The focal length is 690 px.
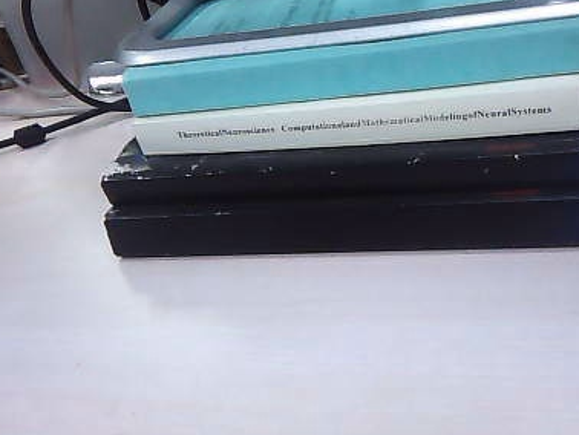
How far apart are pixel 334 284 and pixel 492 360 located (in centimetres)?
9.6

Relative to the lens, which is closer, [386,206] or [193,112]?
[386,206]

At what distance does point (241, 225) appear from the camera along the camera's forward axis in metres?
0.384

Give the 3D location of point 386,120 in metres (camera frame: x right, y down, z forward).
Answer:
(0.051, -0.051, 0.360)

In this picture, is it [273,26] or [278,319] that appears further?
[273,26]

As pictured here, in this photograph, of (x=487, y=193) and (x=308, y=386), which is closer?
(x=308, y=386)

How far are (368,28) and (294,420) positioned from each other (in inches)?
7.85

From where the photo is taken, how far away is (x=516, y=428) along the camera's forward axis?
0.839ft

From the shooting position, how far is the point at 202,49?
390 millimetres

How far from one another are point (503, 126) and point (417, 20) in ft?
0.228

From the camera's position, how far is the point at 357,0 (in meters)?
0.414

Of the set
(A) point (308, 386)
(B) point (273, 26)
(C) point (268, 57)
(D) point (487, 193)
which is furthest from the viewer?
(B) point (273, 26)

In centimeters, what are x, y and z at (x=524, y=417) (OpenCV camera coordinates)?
(9.0, 7.6, 25.9)

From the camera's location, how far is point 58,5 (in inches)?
25.48

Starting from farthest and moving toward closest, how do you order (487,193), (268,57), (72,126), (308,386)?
(72,126) → (268,57) → (487,193) → (308,386)

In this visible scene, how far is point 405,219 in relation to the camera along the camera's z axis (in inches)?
13.93

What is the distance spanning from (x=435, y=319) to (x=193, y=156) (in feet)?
0.558

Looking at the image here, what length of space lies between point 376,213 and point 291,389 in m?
0.105

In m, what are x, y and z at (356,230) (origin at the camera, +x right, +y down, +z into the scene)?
(0.035, 0.007, 0.365)

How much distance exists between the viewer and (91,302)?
15.47 inches

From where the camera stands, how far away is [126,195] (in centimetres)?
40.8

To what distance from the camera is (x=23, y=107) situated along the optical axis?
27.45 inches

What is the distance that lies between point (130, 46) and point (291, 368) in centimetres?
21.9
